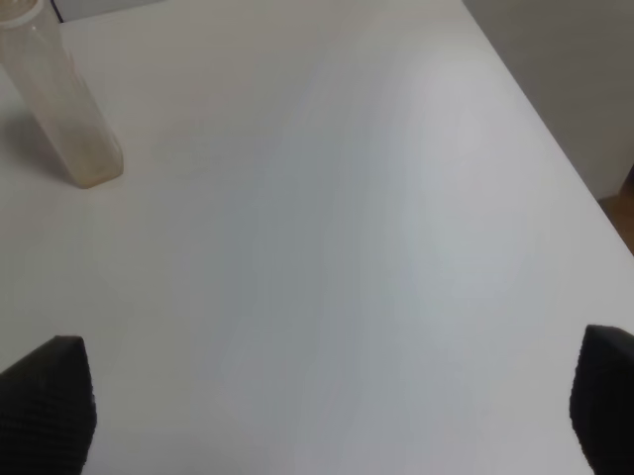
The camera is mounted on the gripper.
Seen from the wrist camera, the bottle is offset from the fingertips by 0.19 m left.
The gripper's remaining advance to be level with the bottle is 0.32 m.
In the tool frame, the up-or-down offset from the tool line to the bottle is 0.03 m up.
